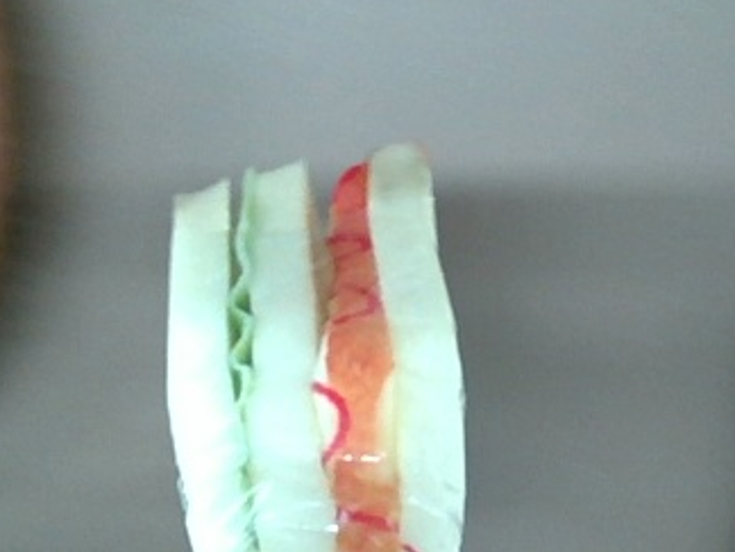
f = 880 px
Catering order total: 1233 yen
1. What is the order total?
The catering order total is 1233 yen.
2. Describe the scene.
A sandwich with white bread, green leafy filling and an orange-red filling stands out against a plain grey surface. Its lower part looks wrapped in clear plastic and runs off the bottom of the photo. A blurry brownish edge shows at the far left.
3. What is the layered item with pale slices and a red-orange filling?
A sandwich
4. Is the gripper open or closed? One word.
Unclear
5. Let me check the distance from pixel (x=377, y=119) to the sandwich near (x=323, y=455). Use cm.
My estimate is 16.7 centimeters.
